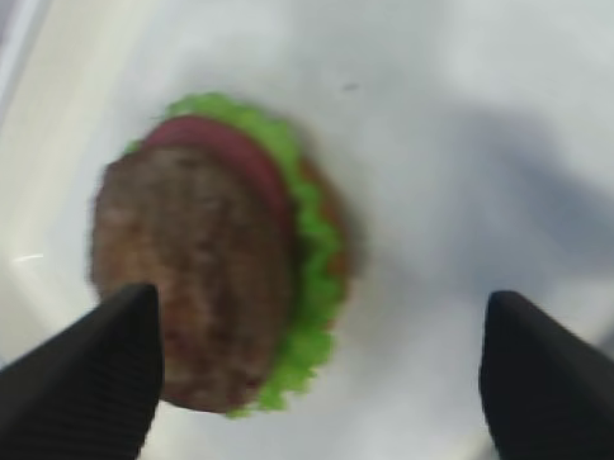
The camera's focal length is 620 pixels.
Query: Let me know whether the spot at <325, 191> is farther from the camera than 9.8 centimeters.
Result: Yep
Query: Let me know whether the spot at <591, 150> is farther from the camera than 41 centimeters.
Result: Nope
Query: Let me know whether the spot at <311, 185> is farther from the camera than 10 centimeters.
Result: Yep
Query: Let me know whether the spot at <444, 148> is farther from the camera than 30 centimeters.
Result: Nope
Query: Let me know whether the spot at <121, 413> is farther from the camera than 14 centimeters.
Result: Nope
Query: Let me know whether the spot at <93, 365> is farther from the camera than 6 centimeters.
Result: Yep
